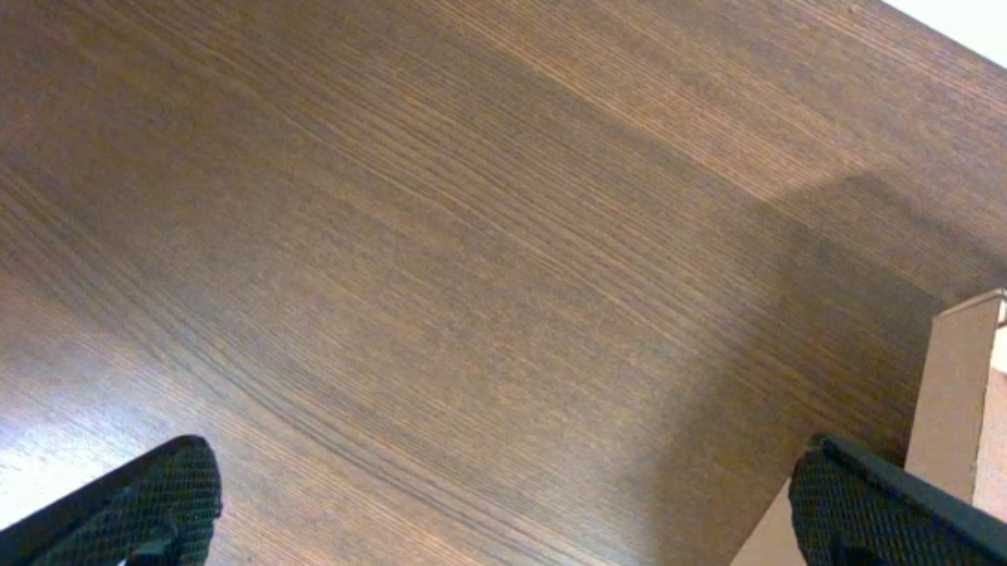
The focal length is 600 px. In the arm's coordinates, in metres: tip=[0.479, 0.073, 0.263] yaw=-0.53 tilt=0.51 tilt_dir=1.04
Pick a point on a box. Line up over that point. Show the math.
Box: pixel (1006, 443)
Where the gripper would land: (515, 330)
Error right in the image ≈ 0.256 m
Error up in the image ≈ -0.052 m
Image right, in the arm's axes = (cos(yaw), sin(yaw)) = (cos(-0.53), sin(-0.53)) = (0.863, -0.506)
Image up, in the arm's axes = (-sin(yaw), cos(yaw)) = (0.506, 0.863)
Move = error right * image right + error up * image up = 0.256 * (0.863, -0.506) + (-0.052) * (0.506, 0.863) = (0.195, -0.174) m
Goal = tip + move = (0.479, 0.073) + (0.195, -0.174) = (0.674, -0.101) m
Distance to move = sqrt(0.195^2 + (-0.174)^2) = 0.261 m
Lined up to begin with (within 0.02 m)? 0.261 >= 0.02, so no
